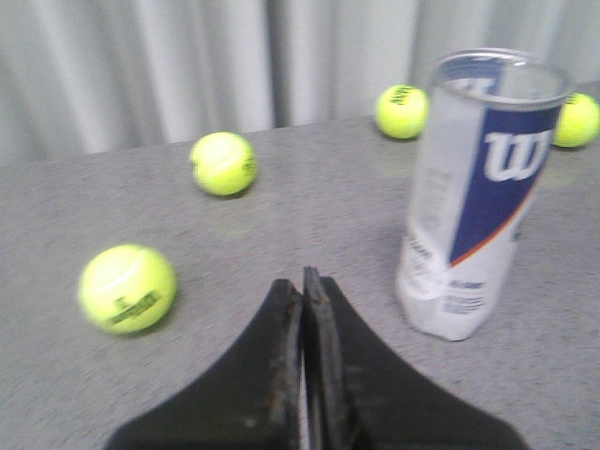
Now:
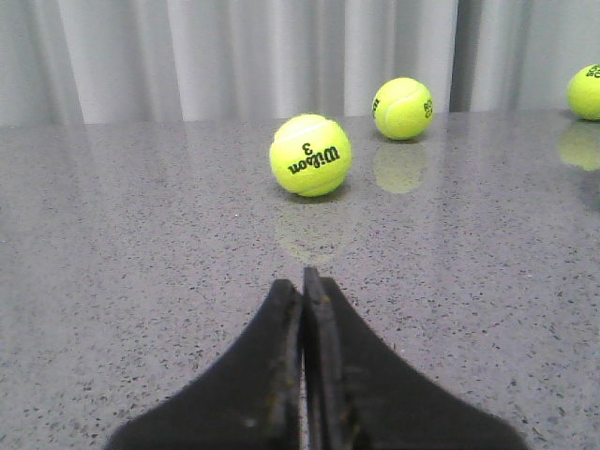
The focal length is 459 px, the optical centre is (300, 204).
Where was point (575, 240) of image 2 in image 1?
hidden
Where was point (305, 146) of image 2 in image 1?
[116, 303]
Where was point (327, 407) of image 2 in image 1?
on the gripper
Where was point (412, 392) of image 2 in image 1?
on the gripper
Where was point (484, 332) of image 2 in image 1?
out of view
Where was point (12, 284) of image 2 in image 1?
out of view
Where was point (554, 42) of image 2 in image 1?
[368, 50]
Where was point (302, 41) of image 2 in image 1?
[102, 70]
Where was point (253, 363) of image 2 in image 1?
on the gripper
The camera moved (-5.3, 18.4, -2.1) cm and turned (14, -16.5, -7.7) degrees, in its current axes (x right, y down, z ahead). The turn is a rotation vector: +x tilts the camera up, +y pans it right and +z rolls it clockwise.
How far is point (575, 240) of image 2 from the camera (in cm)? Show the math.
In image 1: hidden, so can't triangulate
Estimated depth ≈ 30.1 cm
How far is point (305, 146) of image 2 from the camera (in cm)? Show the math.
In image 1: (116, 303)
Lens distortion: small
Corrected for the turn = (116, 303) rotated by (-14, 16.5, 7.7) degrees = (230, 399)
Parallax in y = 399 - 146 = 253 px
Pixels from centre = 399 - 204 = 195 px
Depth = (focal length * move down - pixels from centre * move ahead) / parallax = (459 * 18.4 - 195 * (-2.1)) / 253 = (8445.6 - (-409.5)) / 253 = 8855.1 / 253 = 35.0 cm
